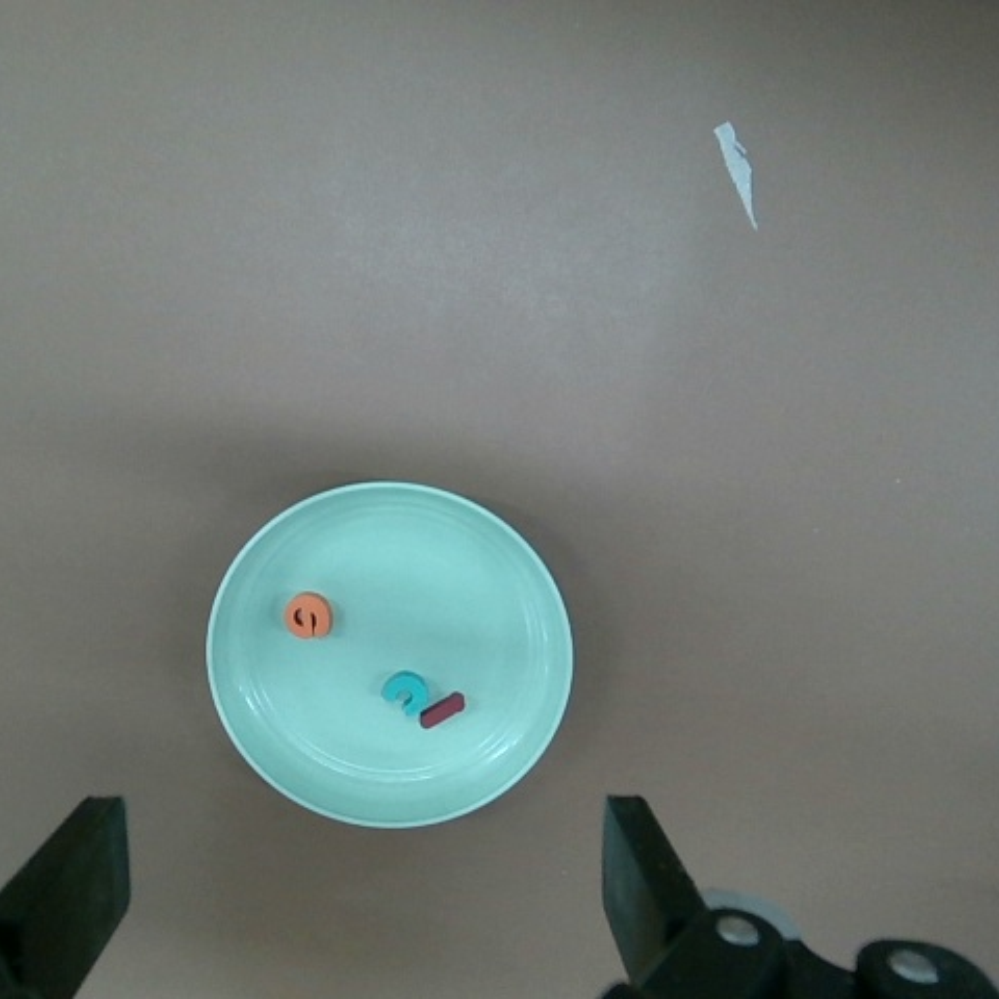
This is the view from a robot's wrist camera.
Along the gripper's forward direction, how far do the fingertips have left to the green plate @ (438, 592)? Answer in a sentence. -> I'd say 283 millimeters.
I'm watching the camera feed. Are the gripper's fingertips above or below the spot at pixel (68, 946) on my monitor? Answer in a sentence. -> In the image, the gripper's fingertips are above the spot at pixel (68, 946).
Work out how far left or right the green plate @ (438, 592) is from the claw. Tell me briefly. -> About 21 millimeters to the right, I think.
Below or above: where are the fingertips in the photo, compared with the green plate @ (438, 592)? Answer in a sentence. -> In the photo, the fingertips are below the green plate @ (438, 592).
